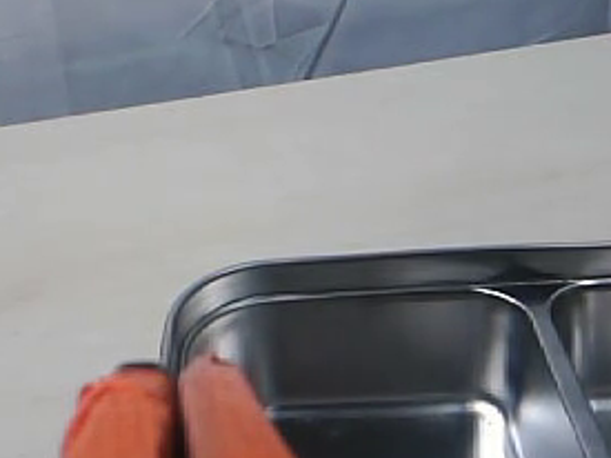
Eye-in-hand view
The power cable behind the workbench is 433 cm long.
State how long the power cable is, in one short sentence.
The power cable is 433 cm long.

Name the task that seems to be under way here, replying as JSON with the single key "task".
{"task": "moving the gripper at the corner of a divided container, perhaps to place or pick up something"}

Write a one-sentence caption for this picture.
Orange gripper fingertips hover by the corner of a shiny divided metal tray on a pale surface.

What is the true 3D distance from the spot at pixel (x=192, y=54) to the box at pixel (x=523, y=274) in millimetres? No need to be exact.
429 mm

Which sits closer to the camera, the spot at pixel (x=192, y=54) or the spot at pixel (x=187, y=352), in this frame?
the spot at pixel (x=187, y=352)

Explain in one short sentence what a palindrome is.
A palindrome is a word or phrase that reads the same forwards and backwards.

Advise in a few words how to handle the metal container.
Grip the rim and keep it level.

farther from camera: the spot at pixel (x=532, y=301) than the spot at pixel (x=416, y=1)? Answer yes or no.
no

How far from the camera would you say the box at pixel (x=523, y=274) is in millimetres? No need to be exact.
418 mm

